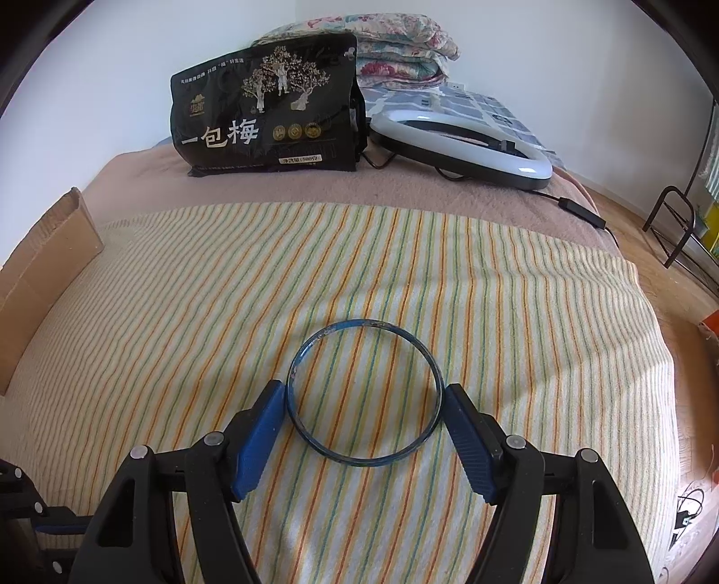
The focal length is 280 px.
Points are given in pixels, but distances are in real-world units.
Prompt: Report the point-to-point distance between pixel column 419, row 475 and pixel column 360, row 443. Reply in plain English.
Response: The 3D distance between pixel column 419, row 475 and pixel column 360, row 443 comes to 0.029m.

Prompt: From this vantage point, how far off is pixel column 373, row 256? Reply in plain English.
Response: From where the picture was taken, pixel column 373, row 256 is about 0.174m away.

Prompt: which one closer to camera, pixel column 347, row 411 or pixel column 367, row 524? Reply in plain English.
Response: Of pixel column 347, row 411 and pixel column 367, row 524, the one in front from the camera's view is pixel column 367, row 524.

Prompt: Assess if pixel column 496, row 479 is at a larger distance from the camera than pixel column 419, row 475.
Response: no

Prompt: Is pixel column 360, row 443 nearer to the point the photo was taken from than pixel column 285, row 327?
Response: yes

Prompt: Next, the distance between pixel column 373, row 256 and pixel column 285, row 327. Reply in plain English.
Response: The Euclidean distance from pixel column 373, row 256 to pixel column 285, row 327 measures 0.072m.

